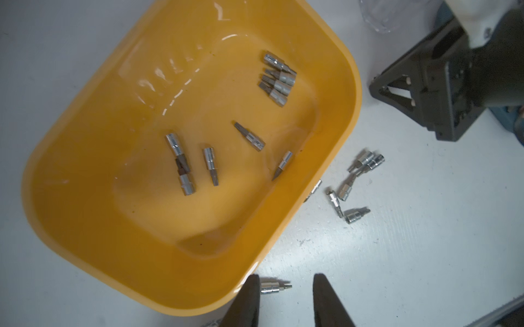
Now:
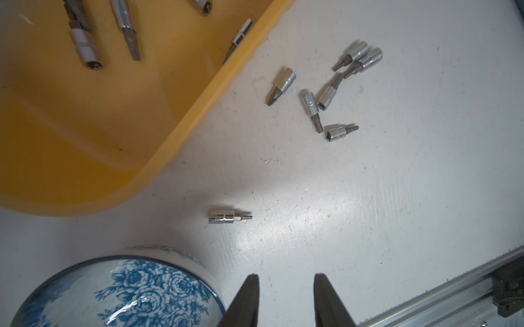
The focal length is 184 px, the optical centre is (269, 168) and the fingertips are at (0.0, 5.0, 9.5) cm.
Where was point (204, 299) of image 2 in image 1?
out of view
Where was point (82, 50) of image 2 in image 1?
[186, 187]
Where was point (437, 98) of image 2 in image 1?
[432, 181]
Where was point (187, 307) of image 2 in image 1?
out of view
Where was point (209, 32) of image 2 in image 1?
[262, 160]
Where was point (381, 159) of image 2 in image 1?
[390, 231]
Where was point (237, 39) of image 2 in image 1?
[282, 165]
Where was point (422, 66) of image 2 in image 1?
[417, 160]
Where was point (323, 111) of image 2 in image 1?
[342, 202]
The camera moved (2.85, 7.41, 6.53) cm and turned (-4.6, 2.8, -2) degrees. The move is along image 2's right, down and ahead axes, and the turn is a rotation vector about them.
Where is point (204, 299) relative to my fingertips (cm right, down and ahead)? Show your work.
Same point in image 1: out of view, so can't triangulate
Depth by eye ≈ 15.4 cm
Right of the camera ≈ -5.5 cm
Down from the camera ≈ 10.3 cm
From the fingertips = (right, down, depth) - fingertips = (-5.5, 10.3, 15.4) - (0.0, 5.0, 9.5) = (-5.5, 5.3, 5.9) cm
Is that point where the fingertips would close? no
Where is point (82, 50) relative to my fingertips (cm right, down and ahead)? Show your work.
Same point in image 1: (186, 187)
Lens distortion: small
Without the rotation = (186, 187) rotated by (4.6, -2.8, 2) degrees = (175, 169)
Disparity in y = 169 - 50 = 119 px
Pixels from centre = 169 - 168 = 1 px
Depth = (focal length × move down - pixels from centre × move ahead) / disparity = (184 × 7.41 - 1 × 6.53) / 119 = (1363.44 - 6.53) / 119 = 1356.91 / 119 = 11.4 cm
Right of the camera ≈ -11.7 cm
Down from the camera ≈ -7.0 cm
From the fingertips = (right, down, depth) - fingertips = (-11.7, -7.0, 11.4) - (0.0, 5.0, 9.5) = (-11.7, -12.0, 1.9) cm
Is that point where the fingertips would close? no
